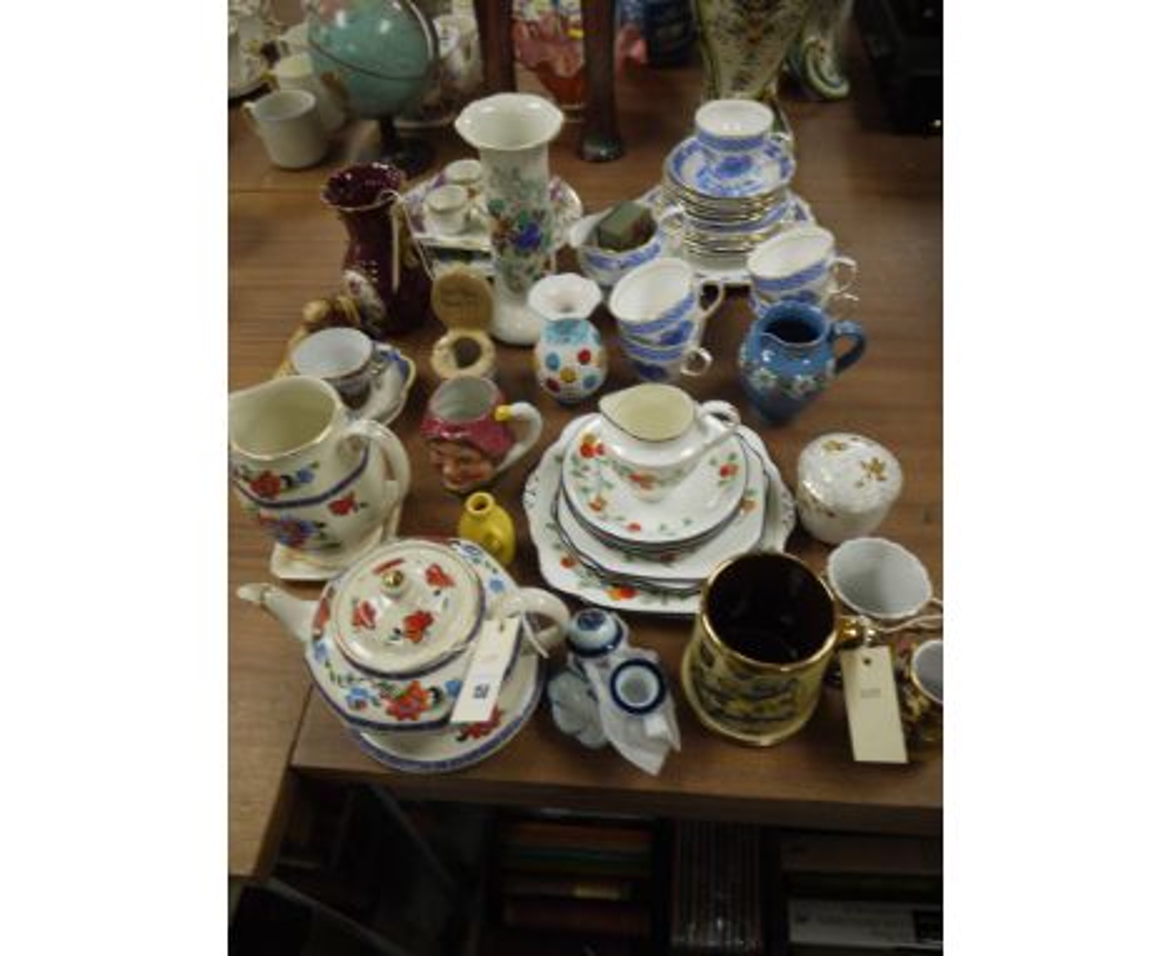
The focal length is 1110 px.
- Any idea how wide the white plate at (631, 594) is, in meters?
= 0.203
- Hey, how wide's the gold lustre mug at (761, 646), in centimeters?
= 13.3
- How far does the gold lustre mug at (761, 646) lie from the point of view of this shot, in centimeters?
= 79.6
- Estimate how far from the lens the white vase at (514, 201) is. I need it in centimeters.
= 99.7
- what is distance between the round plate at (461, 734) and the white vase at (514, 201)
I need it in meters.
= 0.482
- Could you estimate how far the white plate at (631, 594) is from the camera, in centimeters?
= 84.2
